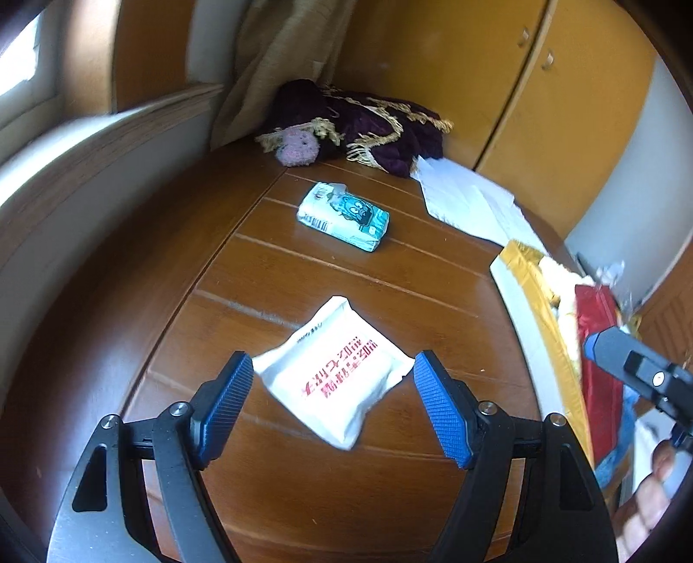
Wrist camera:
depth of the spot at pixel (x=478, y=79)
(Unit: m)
0.39 metres
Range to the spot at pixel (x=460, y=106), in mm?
455 millimetres
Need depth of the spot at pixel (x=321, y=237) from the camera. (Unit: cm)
23 centimetres
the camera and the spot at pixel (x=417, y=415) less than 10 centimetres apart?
No
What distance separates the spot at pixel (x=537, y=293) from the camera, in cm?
19 centimetres
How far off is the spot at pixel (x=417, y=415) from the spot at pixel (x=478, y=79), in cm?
65 centimetres
